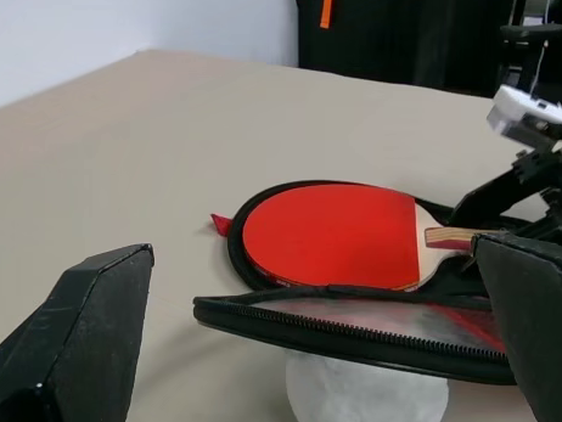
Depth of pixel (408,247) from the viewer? 38.0 centimeters
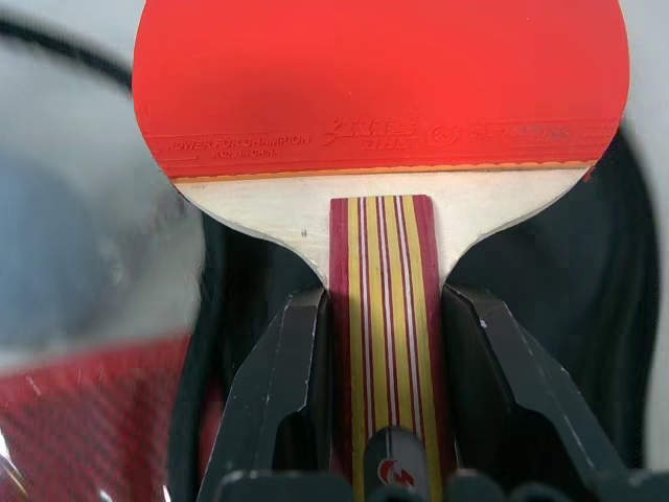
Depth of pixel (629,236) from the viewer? 15.1 centimeters
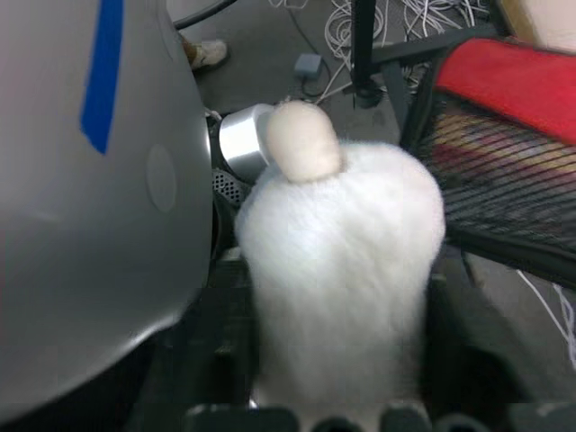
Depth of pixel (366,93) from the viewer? 96.4 centimeters
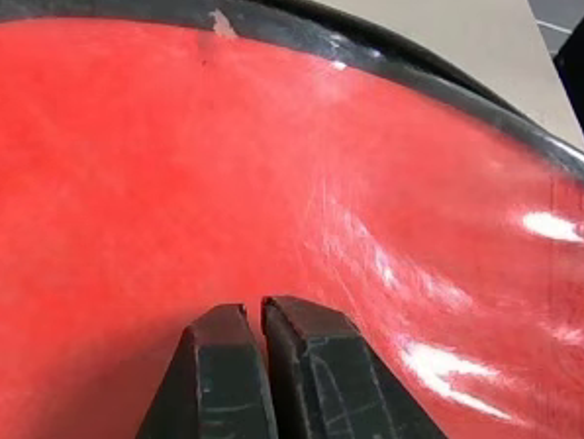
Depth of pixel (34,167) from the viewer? 11.8 centimeters
